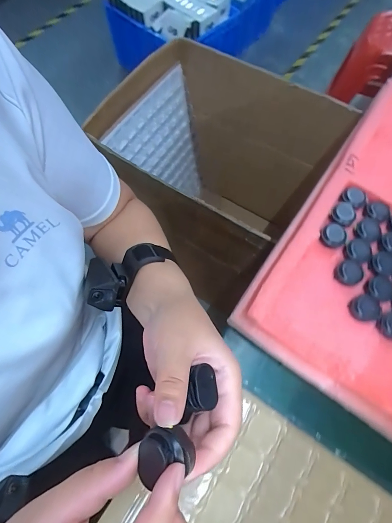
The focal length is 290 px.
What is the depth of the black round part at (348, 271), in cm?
33.0
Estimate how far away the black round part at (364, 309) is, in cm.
31.7
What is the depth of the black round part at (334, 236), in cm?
34.5
